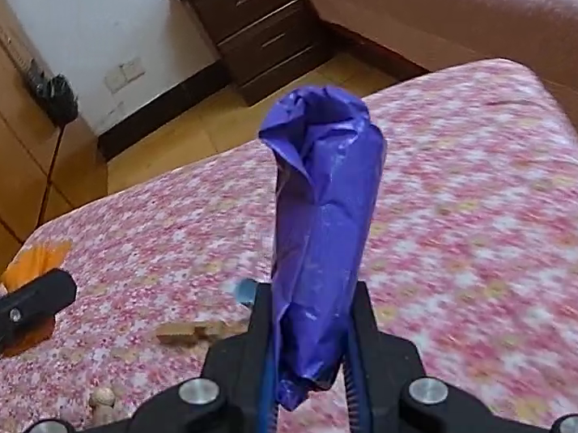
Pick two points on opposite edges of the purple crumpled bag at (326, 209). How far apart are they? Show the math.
Real size ≈ 6.6 cm
Edge pixels: (318, 87), (337, 374)
Size in the image = sqrt((337 - 318)^2 + (374 - 87)^2) = 288 px
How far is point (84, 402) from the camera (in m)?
0.296
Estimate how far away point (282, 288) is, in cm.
10.2
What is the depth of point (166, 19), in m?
2.026
